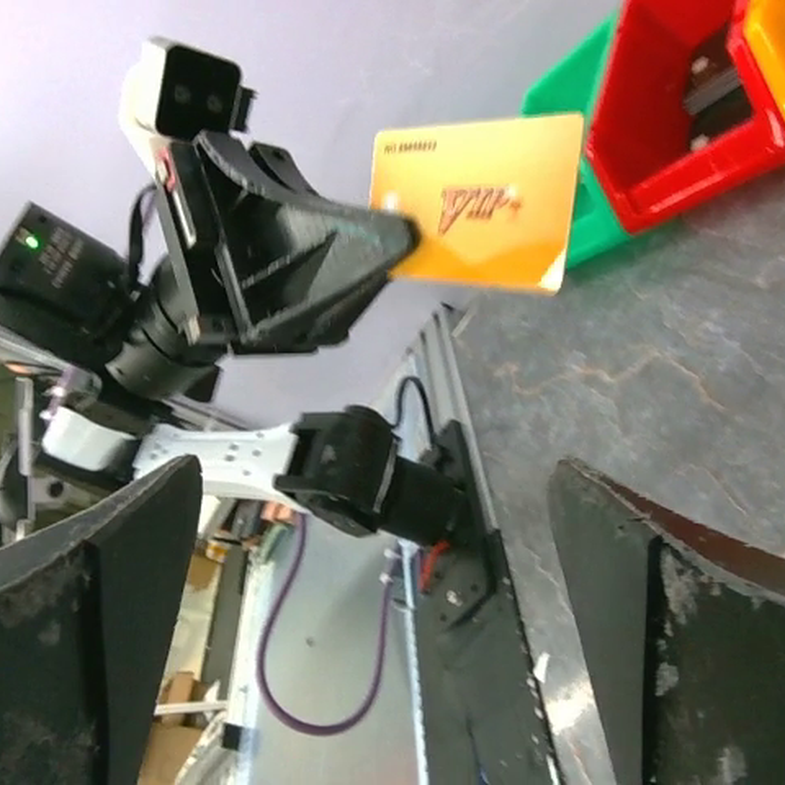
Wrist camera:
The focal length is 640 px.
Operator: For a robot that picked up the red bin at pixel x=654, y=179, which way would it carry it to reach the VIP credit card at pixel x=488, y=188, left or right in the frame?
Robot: left
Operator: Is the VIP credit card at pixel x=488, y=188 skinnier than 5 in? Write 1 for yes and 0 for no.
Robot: 1
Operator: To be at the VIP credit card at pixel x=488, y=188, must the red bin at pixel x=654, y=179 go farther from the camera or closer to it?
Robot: closer
